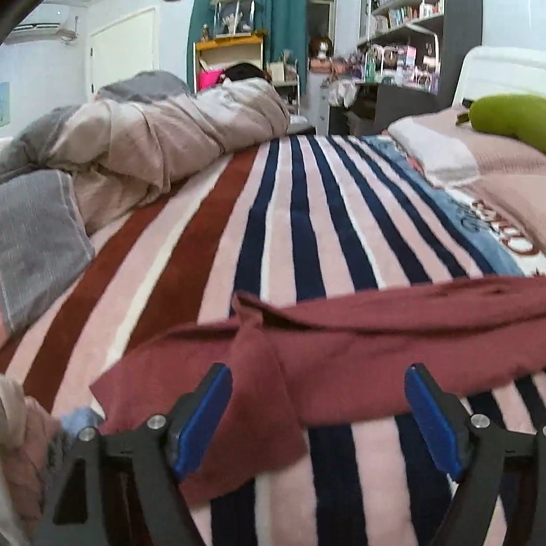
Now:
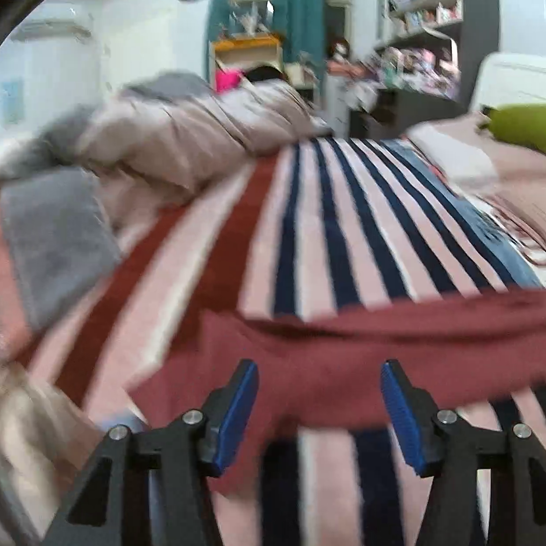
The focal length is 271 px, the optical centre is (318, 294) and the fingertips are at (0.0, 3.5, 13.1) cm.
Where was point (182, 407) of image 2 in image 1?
[147, 410]
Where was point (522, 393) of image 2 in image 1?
[502, 386]
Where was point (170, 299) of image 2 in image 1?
[137, 295]
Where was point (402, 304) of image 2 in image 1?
[369, 294]
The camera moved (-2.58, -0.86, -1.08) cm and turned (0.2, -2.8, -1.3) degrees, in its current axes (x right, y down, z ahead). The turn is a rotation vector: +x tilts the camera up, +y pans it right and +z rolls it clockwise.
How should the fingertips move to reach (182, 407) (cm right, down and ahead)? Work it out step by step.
Match in image 1: (147, 410)
Lens distortion: too large to triangulate
Estimated depth ≈ 19.1 cm
Right of the camera ≈ -11.3 cm
Down from the camera ≈ 9.4 cm
From the fingertips = (right, down, depth) - fingertips = (-11.3, 9.4, 19.1) - (0.0, 3.5, 13.1) = (-11.3, 5.9, 6.0) cm
Between the fingers? no
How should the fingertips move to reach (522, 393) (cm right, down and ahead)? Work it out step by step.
Match in image 1: (502, 386)
Lens distortion: too large to triangulate
Estimated depth ≈ 20.8 cm
Right of the camera ≈ 21.3 cm
Down from the camera ≈ 10.3 cm
From the fingertips = (right, down, depth) - fingertips = (21.3, 10.3, 20.8) - (0.0, 3.5, 13.1) = (21.3, 6.8, 7.7) cm
Between the fingers? no
